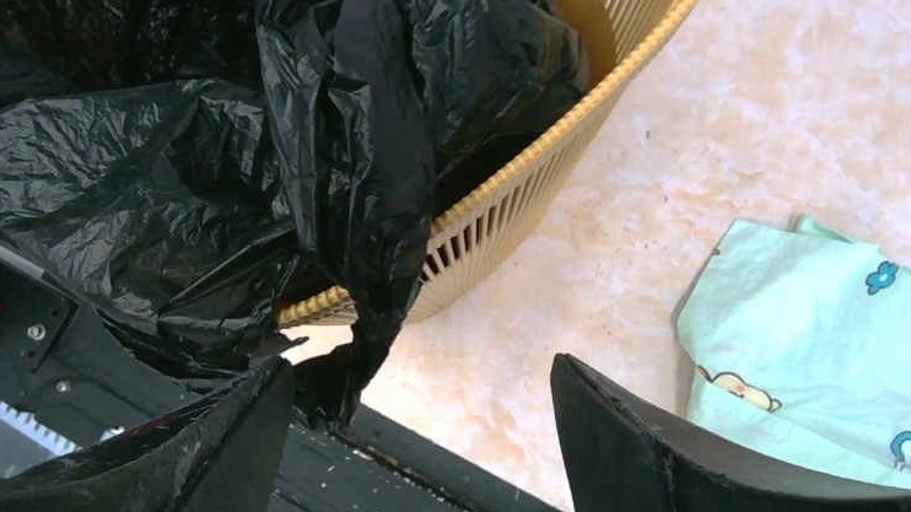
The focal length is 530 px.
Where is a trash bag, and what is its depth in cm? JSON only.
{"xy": [205, 143], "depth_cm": 15.2}
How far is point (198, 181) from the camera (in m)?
0.15
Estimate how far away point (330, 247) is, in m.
0.12
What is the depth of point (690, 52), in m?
0.44
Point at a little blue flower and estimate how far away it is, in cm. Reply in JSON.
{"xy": [880, 280], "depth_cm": 37.6}
